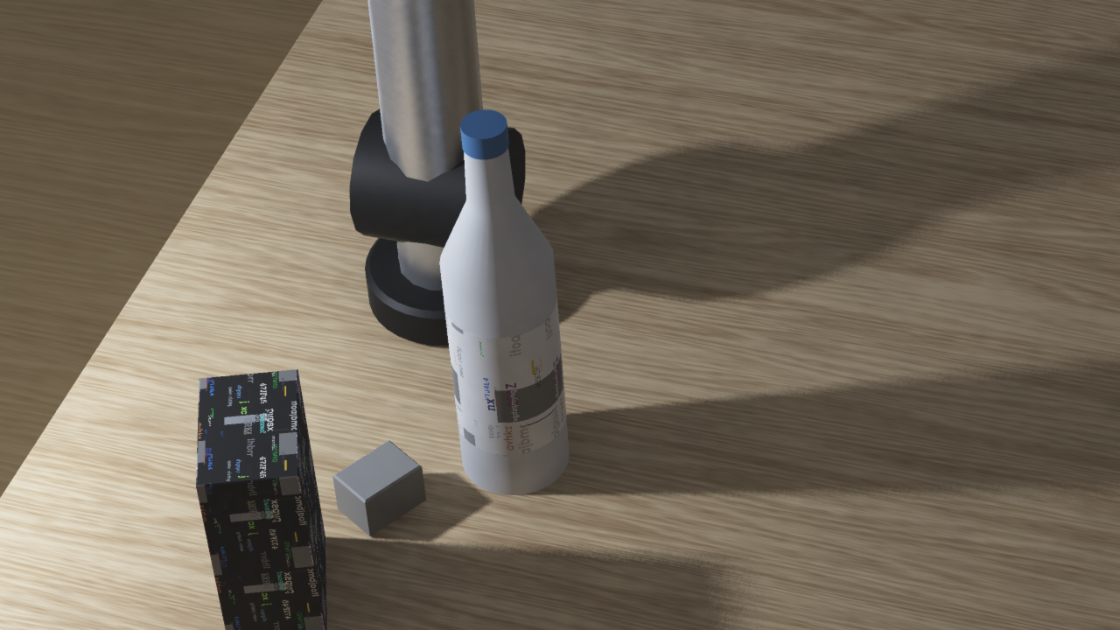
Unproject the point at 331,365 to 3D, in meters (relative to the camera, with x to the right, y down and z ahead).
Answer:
(-0.168, 0.037, 2.103)

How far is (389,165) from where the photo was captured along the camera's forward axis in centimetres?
204.1

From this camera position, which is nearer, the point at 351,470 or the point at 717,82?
the point at 351,470

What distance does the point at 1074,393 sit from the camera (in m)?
2.04

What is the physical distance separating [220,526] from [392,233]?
0.33 m

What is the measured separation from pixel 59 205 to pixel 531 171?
1178mm

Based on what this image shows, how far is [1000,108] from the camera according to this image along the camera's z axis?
227.9cm

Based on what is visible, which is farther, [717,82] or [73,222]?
[73,222]

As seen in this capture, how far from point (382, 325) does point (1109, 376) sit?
532 mm

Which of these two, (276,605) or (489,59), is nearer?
(276,605)

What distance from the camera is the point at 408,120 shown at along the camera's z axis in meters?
2.00

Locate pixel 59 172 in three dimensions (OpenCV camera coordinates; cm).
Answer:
(-58.5, -16.6, 333.7)

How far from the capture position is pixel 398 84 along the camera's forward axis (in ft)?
6.51

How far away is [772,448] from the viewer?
201.3cm

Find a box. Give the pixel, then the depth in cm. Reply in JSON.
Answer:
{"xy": [261, 502], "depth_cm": 180.7}

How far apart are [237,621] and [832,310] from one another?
0.52m

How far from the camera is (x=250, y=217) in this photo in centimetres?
223.3

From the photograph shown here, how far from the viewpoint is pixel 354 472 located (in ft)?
6.46
